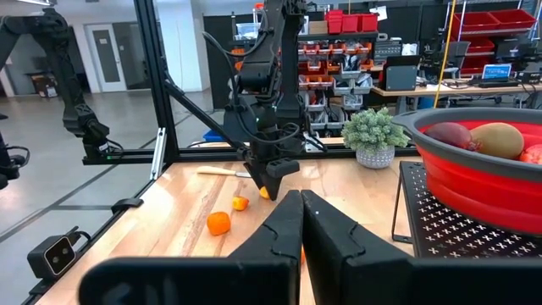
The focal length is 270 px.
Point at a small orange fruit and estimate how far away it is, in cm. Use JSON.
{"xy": [218, 224], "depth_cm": 48.0}
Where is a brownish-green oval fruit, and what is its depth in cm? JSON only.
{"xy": [497, 136], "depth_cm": 28.3}
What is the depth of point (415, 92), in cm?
213.1
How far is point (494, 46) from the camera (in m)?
3.87
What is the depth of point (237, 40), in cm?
260.2
